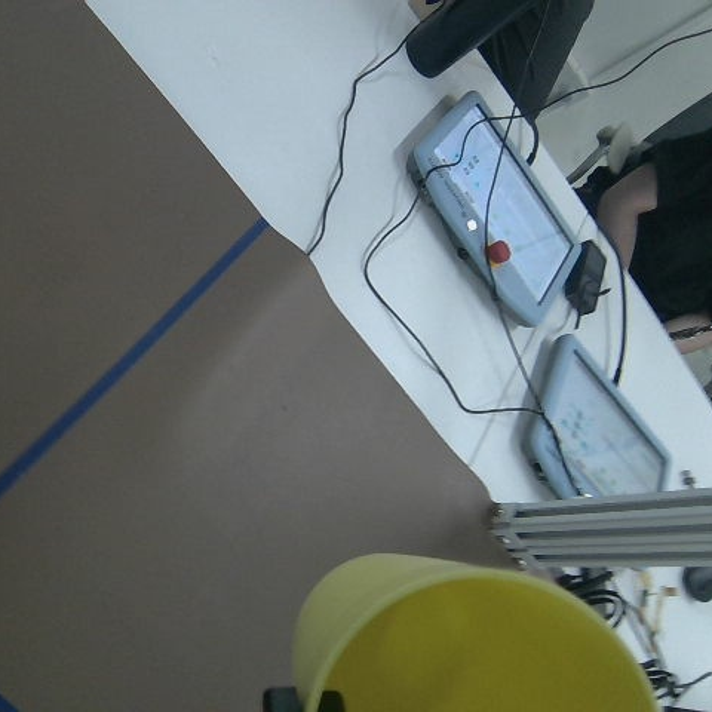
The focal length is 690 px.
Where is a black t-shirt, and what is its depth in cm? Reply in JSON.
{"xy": [680, 258], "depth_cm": 152.4}
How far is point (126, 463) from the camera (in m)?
0.469
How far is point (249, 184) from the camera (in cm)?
73.9
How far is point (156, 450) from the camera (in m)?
0.483
